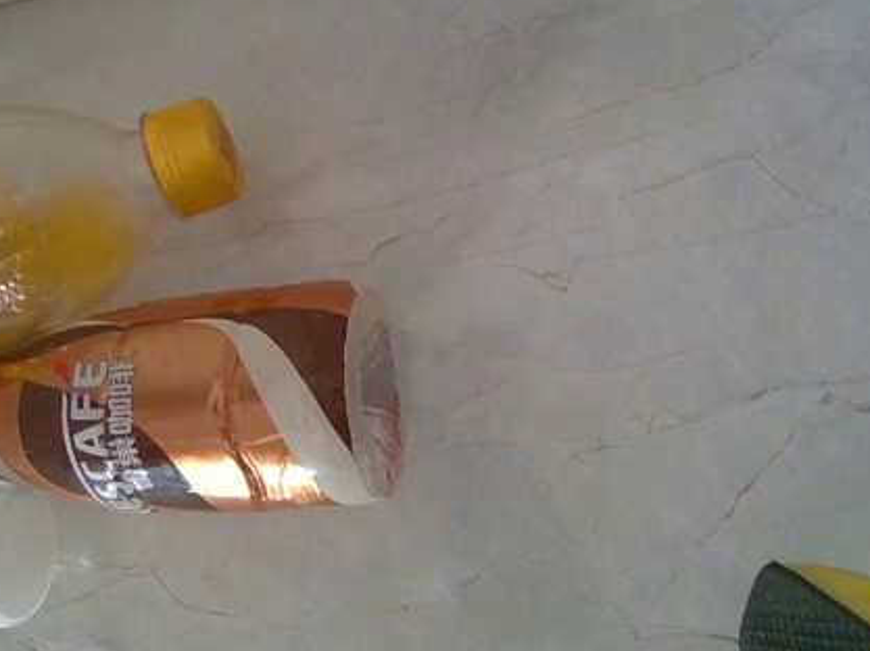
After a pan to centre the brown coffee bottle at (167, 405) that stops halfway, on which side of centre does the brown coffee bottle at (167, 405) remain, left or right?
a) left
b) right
a
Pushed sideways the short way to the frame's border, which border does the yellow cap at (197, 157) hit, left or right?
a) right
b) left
b
